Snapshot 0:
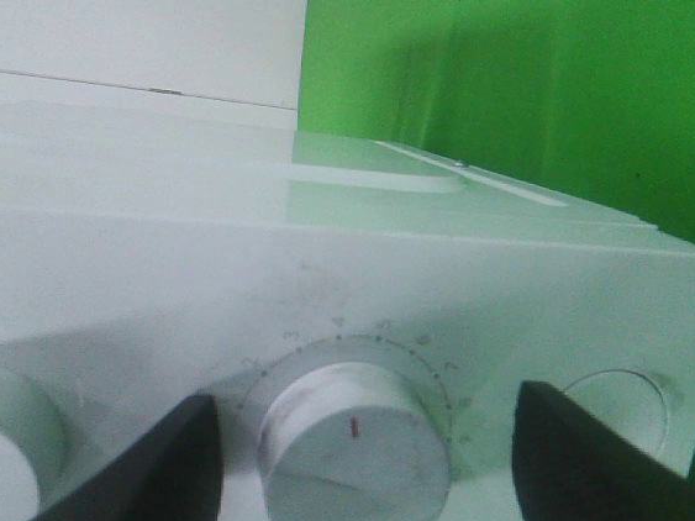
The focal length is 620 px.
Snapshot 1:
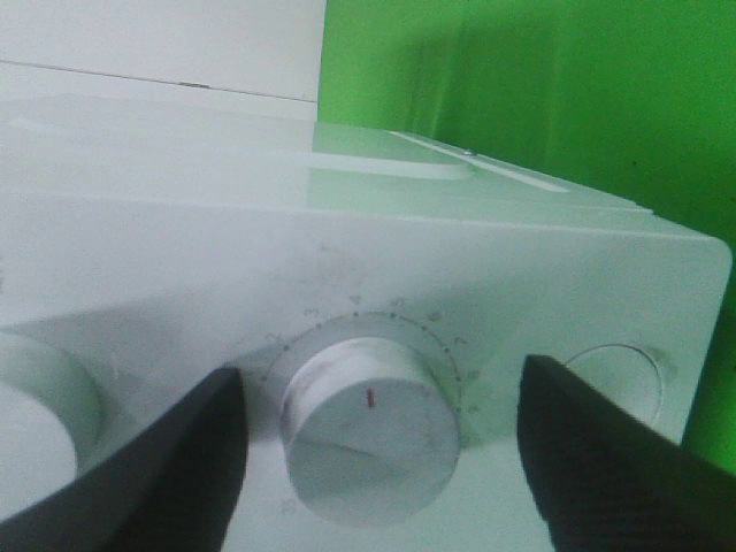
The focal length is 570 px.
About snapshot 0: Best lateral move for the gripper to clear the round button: left.
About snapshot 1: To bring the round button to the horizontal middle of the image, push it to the left.
